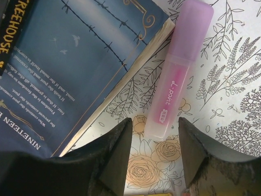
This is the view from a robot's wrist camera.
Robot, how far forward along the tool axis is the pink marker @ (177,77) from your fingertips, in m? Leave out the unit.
0.021

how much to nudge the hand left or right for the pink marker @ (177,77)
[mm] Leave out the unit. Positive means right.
18

